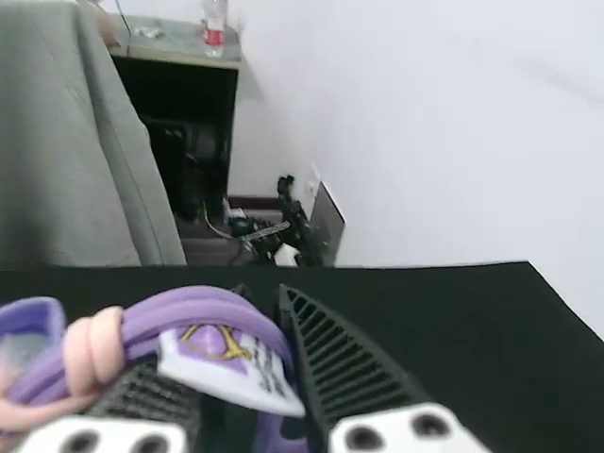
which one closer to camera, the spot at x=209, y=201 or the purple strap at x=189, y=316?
purple strap at x=189, y=316
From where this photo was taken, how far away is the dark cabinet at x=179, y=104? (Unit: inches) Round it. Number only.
66
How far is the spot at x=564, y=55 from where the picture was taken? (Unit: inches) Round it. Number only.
22
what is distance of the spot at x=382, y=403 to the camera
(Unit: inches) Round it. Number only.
3
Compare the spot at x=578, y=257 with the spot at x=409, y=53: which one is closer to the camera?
spot at x=578, y=257
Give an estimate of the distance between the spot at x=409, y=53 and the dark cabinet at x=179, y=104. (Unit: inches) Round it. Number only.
42
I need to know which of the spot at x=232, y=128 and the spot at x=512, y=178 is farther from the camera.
spot at x=232, y=128
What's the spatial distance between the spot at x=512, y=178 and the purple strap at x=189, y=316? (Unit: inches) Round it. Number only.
26
